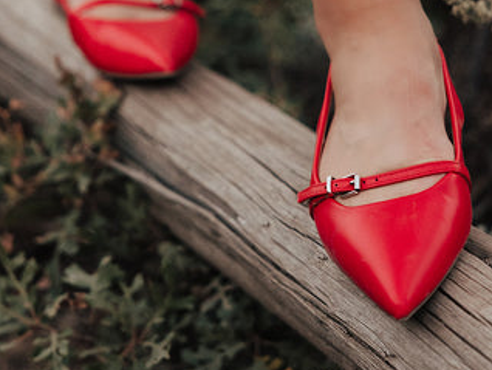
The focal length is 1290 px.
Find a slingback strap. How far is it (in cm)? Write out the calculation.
Position in the image: (376, 180)
Endpoints: (297, 195), (464, 166)
Size in the image = sqrt((464 - 297)**2 + (195 - 166)**2) = 169 px
Physical size ~ 9.6 cm
Depth = focal length * physical size / size in the image = 1290 * 9.6 / 169 = 73.3 cm
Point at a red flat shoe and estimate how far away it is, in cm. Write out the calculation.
Position in the image: (399, 223)
Endpoints: (381, 307), (443, 56)
Size in the image = sqrt((443 - 381)**2 + (307 - 56)**2) = 259 px
Physical size ~ 14.1 cm
Depth = focal length * physical size / size in the image = 1290 * 14.1 / 259 = 70.2 cm
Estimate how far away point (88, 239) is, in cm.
90.3
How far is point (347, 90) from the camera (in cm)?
77.3
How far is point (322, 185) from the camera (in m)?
0.736
